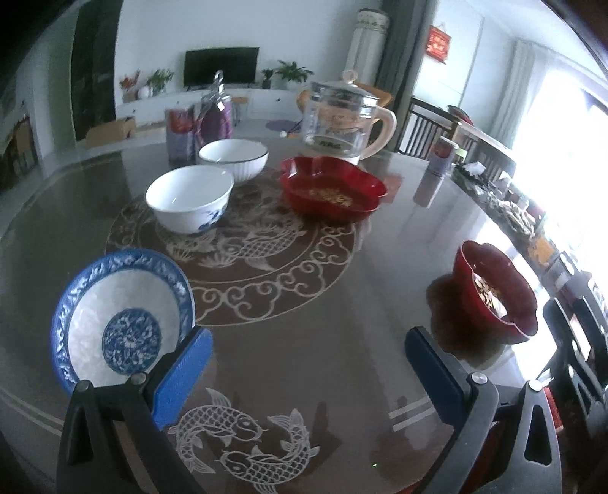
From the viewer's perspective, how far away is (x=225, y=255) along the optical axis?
25.8 centimetres

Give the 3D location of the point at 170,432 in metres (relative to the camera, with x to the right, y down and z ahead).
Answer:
(-0.108, 0.135, 0.123)

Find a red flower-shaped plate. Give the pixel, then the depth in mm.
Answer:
(333, 194), 381 mm

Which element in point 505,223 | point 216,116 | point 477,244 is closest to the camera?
point 477,244

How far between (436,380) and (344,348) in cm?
13.7

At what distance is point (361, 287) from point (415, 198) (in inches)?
12.07

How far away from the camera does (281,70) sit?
205.5 centimetres

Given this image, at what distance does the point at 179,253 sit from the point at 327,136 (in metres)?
0.361

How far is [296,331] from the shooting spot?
21.1 centimetres

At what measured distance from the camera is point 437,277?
0.295m

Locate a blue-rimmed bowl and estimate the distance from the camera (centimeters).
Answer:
(114, 319), 16.5 centimeters

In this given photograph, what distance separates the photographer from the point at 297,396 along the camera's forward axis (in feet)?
0.553

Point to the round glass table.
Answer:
[304,304]

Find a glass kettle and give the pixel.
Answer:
[342,122]

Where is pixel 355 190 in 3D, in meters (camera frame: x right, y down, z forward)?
(0.086, -0.126, 0.400)

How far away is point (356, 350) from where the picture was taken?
205 mm

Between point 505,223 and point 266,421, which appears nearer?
point 266,421

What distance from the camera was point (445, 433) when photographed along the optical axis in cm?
14.8

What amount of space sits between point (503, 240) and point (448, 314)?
382 millimetres

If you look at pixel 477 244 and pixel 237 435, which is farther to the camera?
pixel 477 244

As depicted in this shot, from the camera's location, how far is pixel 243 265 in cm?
25.3
